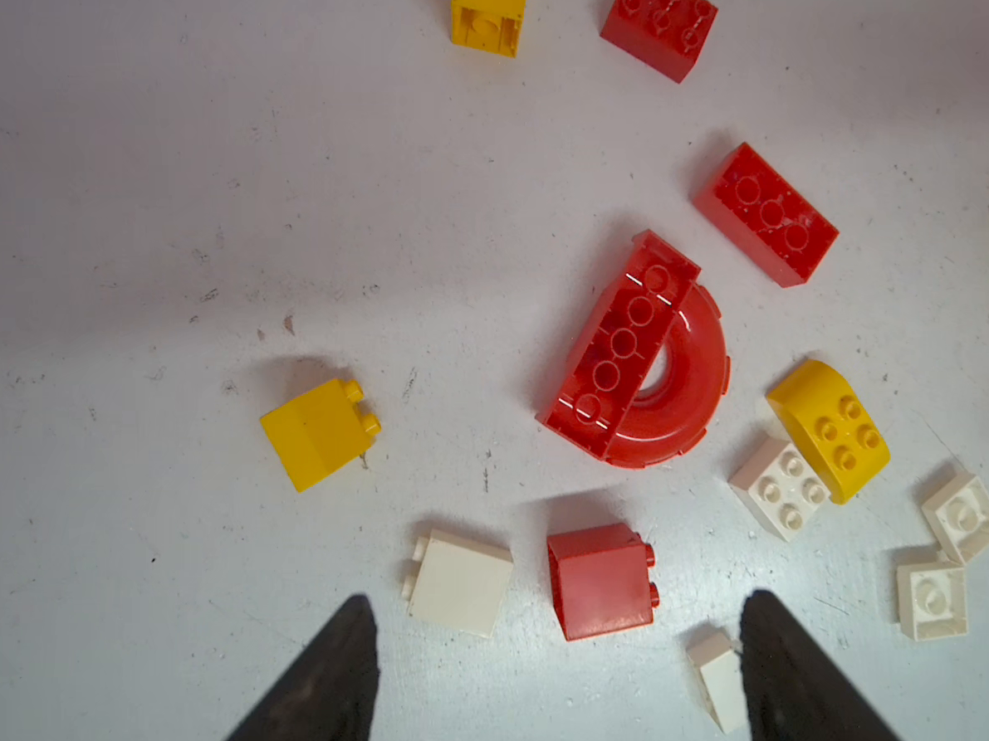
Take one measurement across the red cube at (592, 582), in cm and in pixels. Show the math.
Physical span ~ 4.2 cm
Endpoints: (551, 590), (649, 572)
Apparent span = sqrt((649 - 551)**2 + (590 - 572)**2) = 100 px
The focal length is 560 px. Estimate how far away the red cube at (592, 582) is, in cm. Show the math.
Depth = focal length * physical span / apparent span = 560 * 4.2 / 100 = 23.5 cm
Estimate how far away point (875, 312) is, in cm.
29.8
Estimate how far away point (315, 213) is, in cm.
25.3
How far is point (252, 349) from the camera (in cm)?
24.5
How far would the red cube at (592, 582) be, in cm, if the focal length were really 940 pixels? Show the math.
Depth = focal length * physical span / apparent span = 940 * 4.2 / 100 = 39.5 cm
